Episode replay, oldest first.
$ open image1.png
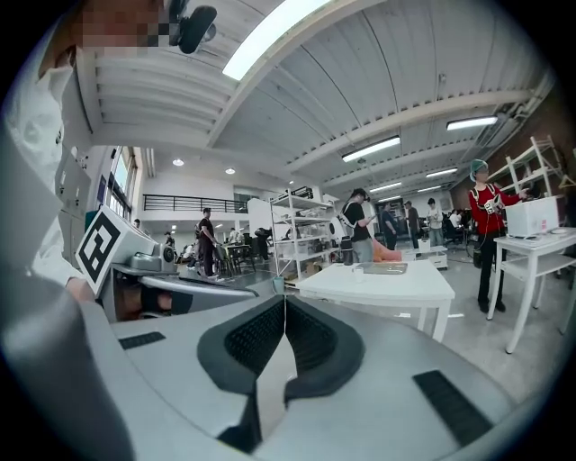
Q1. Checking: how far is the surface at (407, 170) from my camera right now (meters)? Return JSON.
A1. {"result_m": 3.73}

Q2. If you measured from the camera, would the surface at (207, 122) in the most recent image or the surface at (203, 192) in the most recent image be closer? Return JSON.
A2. {"result": "surface at (207, 122) in the most recent image"}

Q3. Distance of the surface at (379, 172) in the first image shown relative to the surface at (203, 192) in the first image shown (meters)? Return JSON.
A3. {"result_m": 8.49}

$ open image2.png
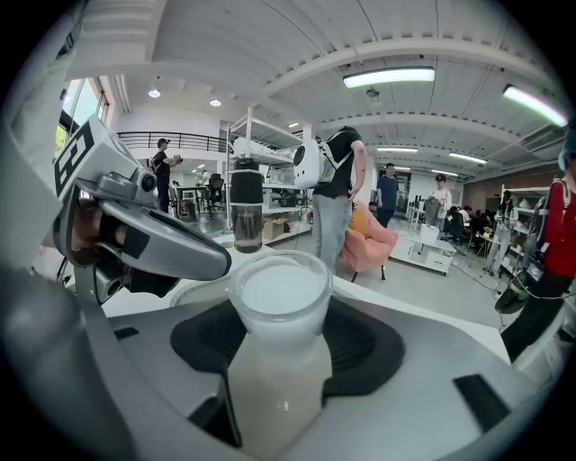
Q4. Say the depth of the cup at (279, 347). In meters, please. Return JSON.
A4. {"result_m": 0.06}

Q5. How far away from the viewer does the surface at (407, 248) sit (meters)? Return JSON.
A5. {"result_m": 1.69}

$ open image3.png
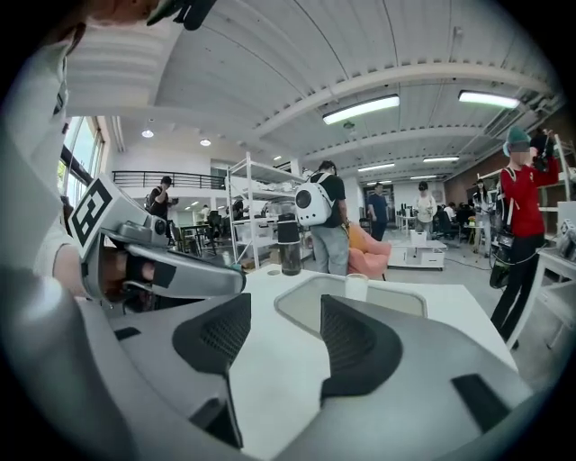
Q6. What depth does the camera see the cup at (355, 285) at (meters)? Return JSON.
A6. {"result_m": 0.29}

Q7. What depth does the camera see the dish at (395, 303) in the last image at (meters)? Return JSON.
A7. {"result_m": 0.28}

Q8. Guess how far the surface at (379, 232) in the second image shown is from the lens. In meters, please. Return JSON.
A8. {"result_m": 1.41}

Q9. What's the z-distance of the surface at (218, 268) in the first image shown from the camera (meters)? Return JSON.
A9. {"result_m": 3.61}

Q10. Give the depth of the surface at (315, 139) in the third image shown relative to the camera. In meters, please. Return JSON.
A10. {"result_m": 3.06}

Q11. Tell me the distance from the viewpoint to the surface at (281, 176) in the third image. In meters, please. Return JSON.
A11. {"result_m": 2.66}

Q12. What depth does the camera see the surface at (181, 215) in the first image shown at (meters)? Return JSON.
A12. {"result_m": 6.04}

